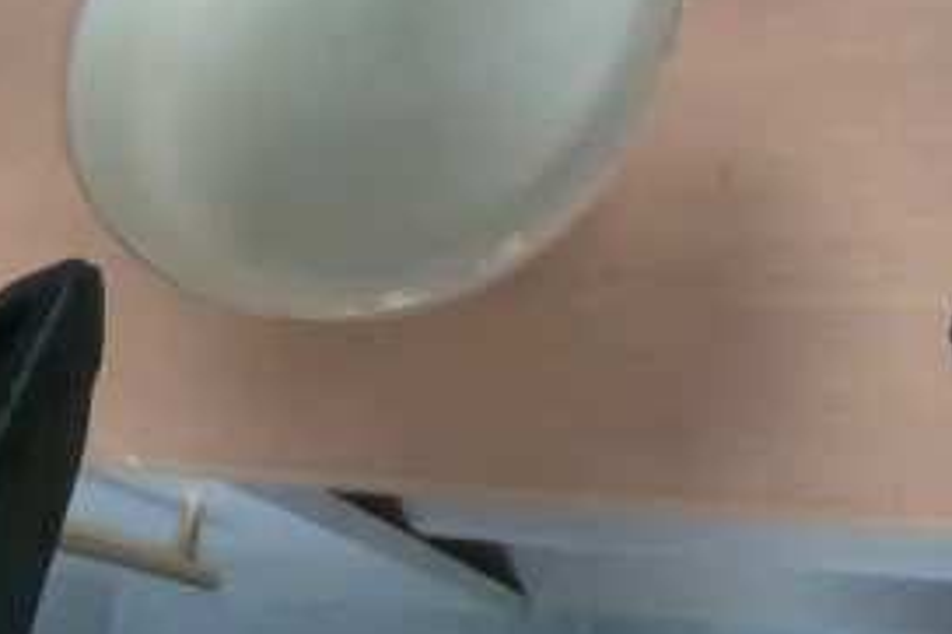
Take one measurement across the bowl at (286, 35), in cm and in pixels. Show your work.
Physical span: about 13.6 cm
Opposite edges: (75, 35), (670, 35)
Span in pixels = 670 - 75 = 595 px
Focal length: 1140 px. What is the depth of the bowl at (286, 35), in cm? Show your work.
Depth = focal length * physical span / span in pixels = 1140 * 13.6 / 595 = 26.1 cm
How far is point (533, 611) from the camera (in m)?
0.96
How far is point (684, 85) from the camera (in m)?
0.24
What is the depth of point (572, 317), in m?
0.23
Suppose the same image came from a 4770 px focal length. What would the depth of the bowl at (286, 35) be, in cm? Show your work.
Depth = focal length * physical span / span in pixels = 4770 * 13.6 / 595 = 109.0 cm
